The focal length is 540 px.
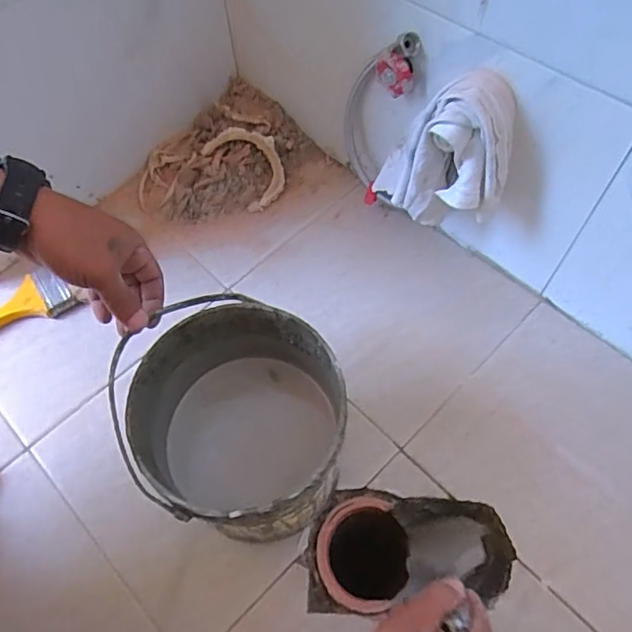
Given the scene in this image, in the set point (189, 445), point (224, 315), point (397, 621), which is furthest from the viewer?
point (189, 445)

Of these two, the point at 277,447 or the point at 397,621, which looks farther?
the point at 277,447

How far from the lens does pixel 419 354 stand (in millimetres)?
666

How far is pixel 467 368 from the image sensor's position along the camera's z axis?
65.2cm

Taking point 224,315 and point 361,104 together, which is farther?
point 361,104

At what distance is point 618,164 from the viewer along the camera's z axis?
0.497 m

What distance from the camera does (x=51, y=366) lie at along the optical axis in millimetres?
672

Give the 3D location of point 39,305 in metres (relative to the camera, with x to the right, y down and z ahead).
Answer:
(-0.359, -0.014, 0.701)

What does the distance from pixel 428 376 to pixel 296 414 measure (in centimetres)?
19.5

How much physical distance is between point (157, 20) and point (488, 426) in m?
0.673

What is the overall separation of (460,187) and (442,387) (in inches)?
9.26

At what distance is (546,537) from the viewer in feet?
1.862

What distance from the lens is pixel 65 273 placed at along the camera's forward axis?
1.343 ft

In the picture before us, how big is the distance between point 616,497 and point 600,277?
24.3cm

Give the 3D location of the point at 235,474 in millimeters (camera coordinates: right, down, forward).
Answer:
(-76, 150, 511)

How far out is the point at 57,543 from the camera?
1.858 ft

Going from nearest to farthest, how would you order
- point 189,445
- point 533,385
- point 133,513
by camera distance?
1. point 189,445
2. point 133,513
3. point 533,385

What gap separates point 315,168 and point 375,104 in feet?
0.573

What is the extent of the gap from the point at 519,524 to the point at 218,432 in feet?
1.093

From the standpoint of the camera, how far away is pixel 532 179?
0.586 metres

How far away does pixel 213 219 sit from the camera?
2.546 feet

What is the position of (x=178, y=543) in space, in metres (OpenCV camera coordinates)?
(-0.142, 0.236, 0.558)

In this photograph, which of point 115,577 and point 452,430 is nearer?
point 115,577
